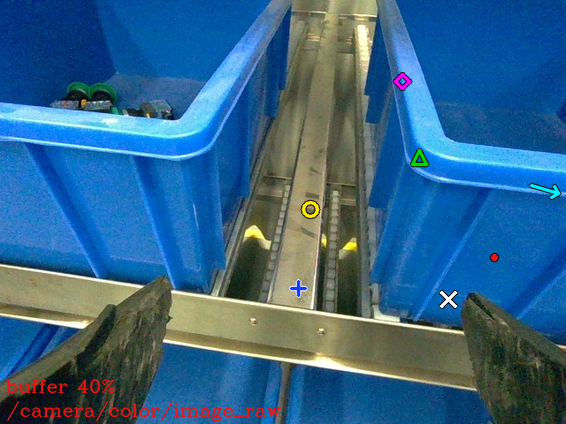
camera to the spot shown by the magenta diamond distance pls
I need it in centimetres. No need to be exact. 23
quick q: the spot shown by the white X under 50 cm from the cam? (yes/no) yes
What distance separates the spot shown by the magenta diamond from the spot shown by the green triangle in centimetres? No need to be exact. 8
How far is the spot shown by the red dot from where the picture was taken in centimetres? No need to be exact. 22
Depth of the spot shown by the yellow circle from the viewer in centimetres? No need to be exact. 37
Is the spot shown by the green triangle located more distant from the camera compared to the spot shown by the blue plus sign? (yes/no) no
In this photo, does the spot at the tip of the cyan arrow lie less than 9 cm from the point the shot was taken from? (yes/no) no
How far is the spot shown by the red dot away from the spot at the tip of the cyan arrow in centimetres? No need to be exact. 6
